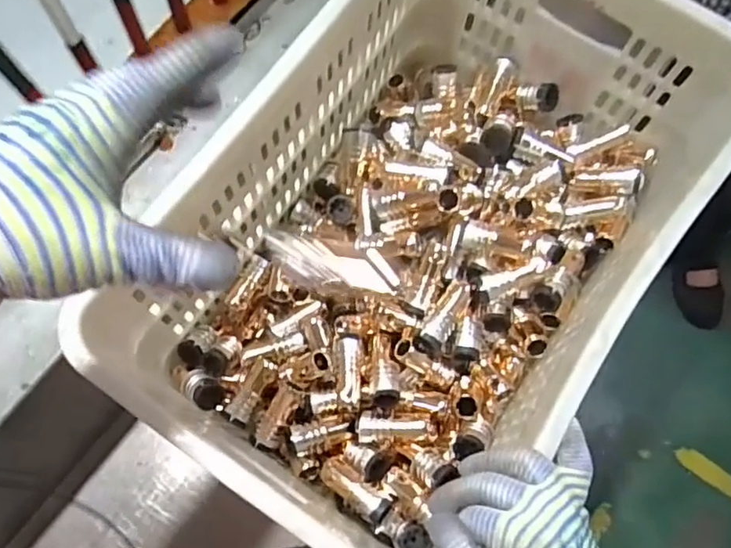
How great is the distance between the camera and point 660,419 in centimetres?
129.4

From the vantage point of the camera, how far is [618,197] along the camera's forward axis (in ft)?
2.010

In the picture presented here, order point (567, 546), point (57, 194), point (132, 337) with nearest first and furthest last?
point (57, 194) < point (567, 546) < point (132, 337)

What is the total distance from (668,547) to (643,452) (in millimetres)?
200

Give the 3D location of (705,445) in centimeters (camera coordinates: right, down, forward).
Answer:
(74.9, 38.4, 129.2)

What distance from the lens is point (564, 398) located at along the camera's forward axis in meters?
0.413

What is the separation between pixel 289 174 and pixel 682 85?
0.381 meters

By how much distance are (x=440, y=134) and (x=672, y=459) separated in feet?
3.399

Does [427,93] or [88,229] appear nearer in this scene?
[88,229]

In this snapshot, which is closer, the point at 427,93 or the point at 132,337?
the point at 132,337

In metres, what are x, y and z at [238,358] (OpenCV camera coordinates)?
(-0.130, 0.088, 0.591)

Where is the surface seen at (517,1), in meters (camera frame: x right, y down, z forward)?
(0.148, -0.264, 0.611)

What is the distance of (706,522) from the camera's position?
4.107 feet

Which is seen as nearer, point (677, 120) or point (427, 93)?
point (677, 120)

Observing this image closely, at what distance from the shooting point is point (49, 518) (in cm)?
61.3

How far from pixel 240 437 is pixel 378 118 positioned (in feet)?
1.221

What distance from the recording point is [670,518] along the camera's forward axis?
1.248 meters

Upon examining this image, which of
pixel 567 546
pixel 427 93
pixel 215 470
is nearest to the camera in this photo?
pixel 567 546

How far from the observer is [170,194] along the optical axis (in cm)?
45.0

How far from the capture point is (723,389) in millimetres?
1334

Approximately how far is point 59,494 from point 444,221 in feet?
1.667

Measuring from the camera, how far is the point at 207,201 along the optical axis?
0.486m

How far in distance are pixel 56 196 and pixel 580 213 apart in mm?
498
